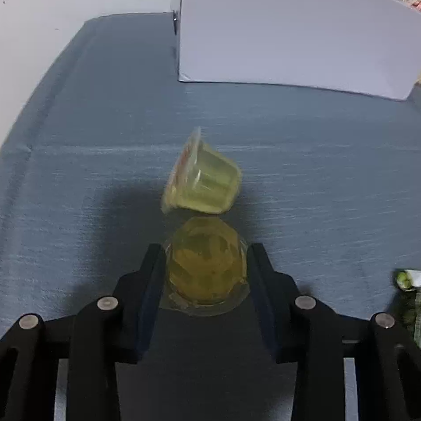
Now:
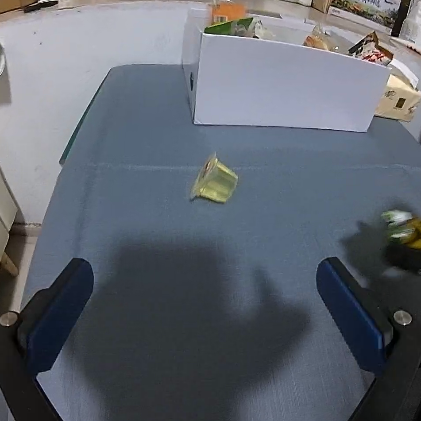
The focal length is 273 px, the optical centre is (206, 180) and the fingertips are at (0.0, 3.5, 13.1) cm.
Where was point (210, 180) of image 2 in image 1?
[194, 178]
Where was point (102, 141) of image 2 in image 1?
[47, 113]
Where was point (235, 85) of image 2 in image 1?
[238, 23]
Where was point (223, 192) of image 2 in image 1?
[217, 197]
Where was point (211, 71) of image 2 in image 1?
[201, 0]
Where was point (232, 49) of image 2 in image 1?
out of view
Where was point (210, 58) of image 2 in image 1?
out of view
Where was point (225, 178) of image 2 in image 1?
[219, 171]
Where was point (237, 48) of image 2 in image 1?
out of view
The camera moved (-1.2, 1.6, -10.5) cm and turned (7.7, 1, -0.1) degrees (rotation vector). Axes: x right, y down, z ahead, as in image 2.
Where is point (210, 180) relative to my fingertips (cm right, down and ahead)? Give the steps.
In image 1: (194, 178)
Lens distortion: small
Corrected for the turn = (194, 178) rotated by (-7.7, -1, 0.1) degrees = (189, 215)
Shift in y = 215 - 180 = 35 px
Pixels from centre = 215 - 180 = 35 px
Depth = (focal length * move down - pixels from centre * move ahead) / shift = (273 * 1.6 - 35 * (-10.5)) / 35 = (436.8 - (-367.5)) / 35 = 804.3 / 35 = 23.0 cm
Right of the camera = (x - centre x) * depth / focal length = (210 - 206) * 23.0 / 273 = 0.3 cm
Down from the camera = (y - centre y) * depth / focal length = (180 - 180) * 23.0 / 273 = 0.0 cm
Offset = (right, down, depth) - fingertips = (0.3, 0.0, 23.0) - (0.0, 3.5, 13.1) = (0.3, -3.5, 9.9) cm
Between the fingers? no
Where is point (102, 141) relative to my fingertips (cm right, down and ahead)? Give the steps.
In image 1: (47, 113)
Lens distortion: too large to triangulate
Estimated depth ~ 30.3 cm
Right of the camera ~ -12.3 cm
Down from the camera ~ -4.6 cm
Offset = (right, down, depth) - fingertips = (-12.3, -4.6, 30.3) - (0.0, 3.5, 13.1) = (-12.3, -8.1, 17.2) cm
Between the fingers? no
